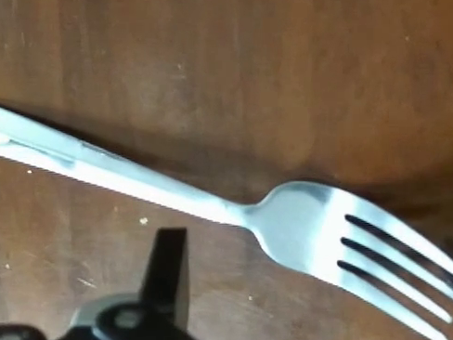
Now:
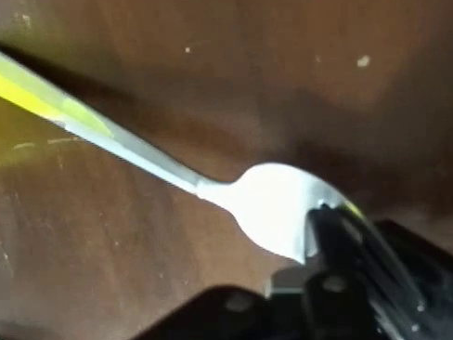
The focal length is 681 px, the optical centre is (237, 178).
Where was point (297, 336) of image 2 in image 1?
on the gripper
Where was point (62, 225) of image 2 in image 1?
out of view
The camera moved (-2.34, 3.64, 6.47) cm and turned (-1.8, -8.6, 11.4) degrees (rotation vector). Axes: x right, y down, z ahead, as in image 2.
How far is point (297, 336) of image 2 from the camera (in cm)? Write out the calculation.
Same point in image 1: it moves with the camera, so can't triangulate
Depth ≈ 12.1 cm
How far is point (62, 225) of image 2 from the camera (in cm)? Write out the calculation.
Same point in image 1: out of view, so can't triangulate
Depth ≈ 26.1 cm
